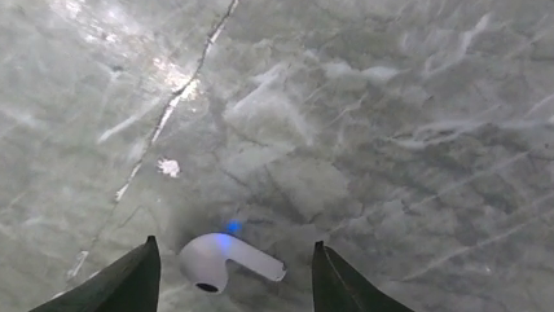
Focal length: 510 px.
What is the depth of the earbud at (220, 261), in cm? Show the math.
Real size ≈ 2.7 cm
Edge pixels: (181, 269), (264, 253)
Apparent size = √((264 - 181)² + (269 - 253)²) = 85 px
Distance = focal length × real size / apparent size = 510 × 2.7 / 85 = 16.2 cm
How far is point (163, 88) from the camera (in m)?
0.143
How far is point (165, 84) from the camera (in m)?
0.143
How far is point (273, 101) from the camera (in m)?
0.139
